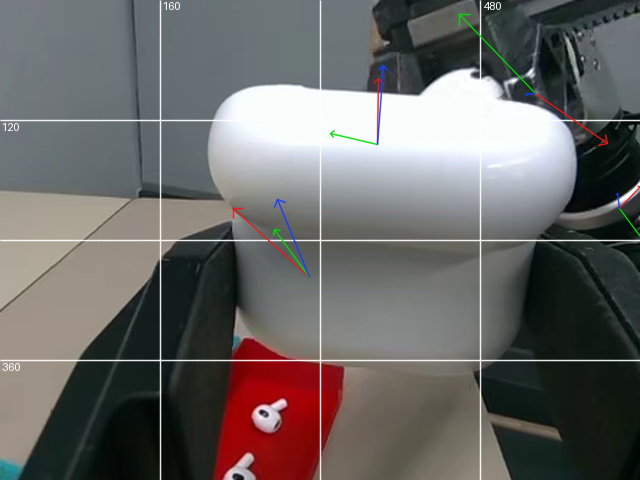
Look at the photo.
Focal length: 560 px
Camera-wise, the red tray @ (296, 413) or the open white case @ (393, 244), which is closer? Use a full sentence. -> Between the red tray @ (296, 413) and the open white case @ (393, 244), the one closer to the camera is the open white case.
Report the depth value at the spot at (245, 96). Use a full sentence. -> Looking through the camera, the spot at (245, 96) is about 82 mm away.
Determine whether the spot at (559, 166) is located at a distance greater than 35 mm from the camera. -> Yes.
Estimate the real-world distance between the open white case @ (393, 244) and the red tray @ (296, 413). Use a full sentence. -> The distance from the open white case @ (393, 244) to the red tray @ (296, 413) is 276 mm.
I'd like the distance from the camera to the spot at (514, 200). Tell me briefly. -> The spot at (514, 200) is at a depth of 74 mm.
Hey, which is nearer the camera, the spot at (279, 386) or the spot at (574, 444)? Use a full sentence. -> Between the spot at (279, 386) and the spot at (574, 444), the one that comes first in depth is the spot at (574, 444).
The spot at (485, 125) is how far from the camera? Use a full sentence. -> In camera coordinates, the spot at (485, 125) has a depth of 76 mm.
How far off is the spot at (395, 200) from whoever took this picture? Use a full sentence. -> The range from the camera to the spot at (395, 200) is 76 mm.
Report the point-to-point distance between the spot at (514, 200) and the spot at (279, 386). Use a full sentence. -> The distance from the spot at (514, 200) to the spot at (279, 386) is 305 mm.
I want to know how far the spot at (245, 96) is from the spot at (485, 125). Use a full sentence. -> Taking depth into account, the spot at (245, 96) and the spot at (485, 125) are 35 mm apart.
